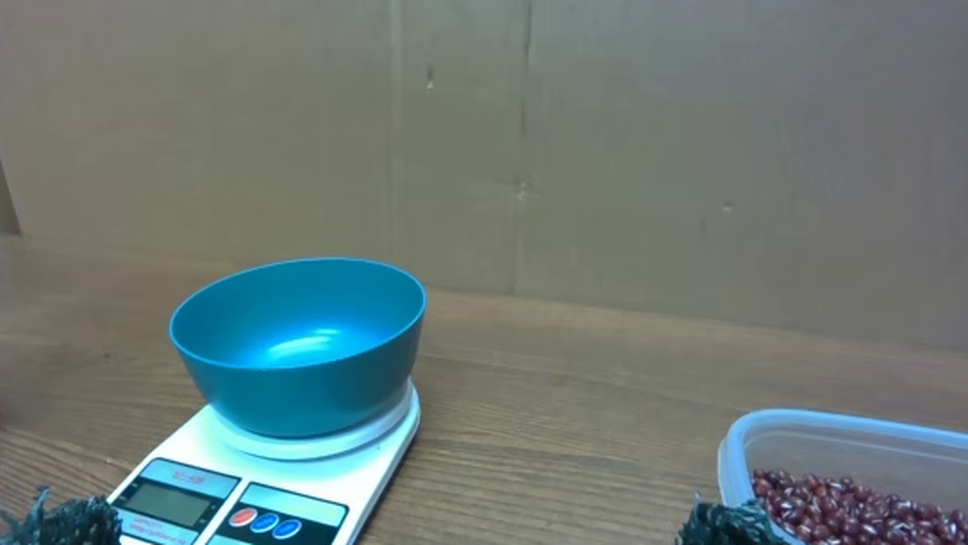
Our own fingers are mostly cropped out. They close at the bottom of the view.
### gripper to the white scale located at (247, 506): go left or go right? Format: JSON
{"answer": "left"}

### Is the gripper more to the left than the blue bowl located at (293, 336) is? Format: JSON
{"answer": false}

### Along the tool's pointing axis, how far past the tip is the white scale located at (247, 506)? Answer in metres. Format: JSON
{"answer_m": 0.187}

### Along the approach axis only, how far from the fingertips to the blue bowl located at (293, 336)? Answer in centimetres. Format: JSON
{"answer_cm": 34.3}

